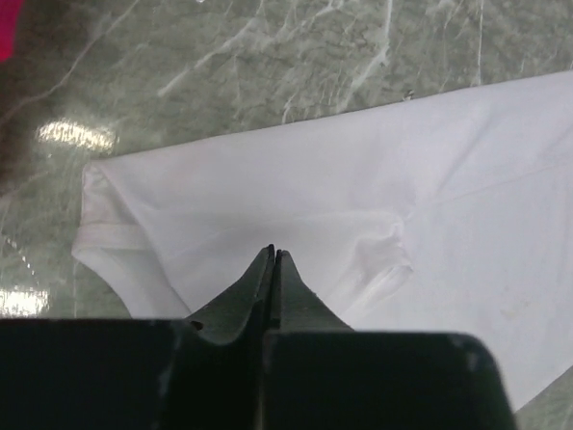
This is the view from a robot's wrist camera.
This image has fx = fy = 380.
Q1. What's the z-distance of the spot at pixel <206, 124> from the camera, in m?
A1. It's about 0.241 m away.

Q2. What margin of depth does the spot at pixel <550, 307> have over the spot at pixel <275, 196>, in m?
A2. Approximately 0.161 m.

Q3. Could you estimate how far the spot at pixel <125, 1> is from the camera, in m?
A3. It's 0.215 m away.

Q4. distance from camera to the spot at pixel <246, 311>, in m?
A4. About 0.085 m.

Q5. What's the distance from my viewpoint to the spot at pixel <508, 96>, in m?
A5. Close to 0.363 m.

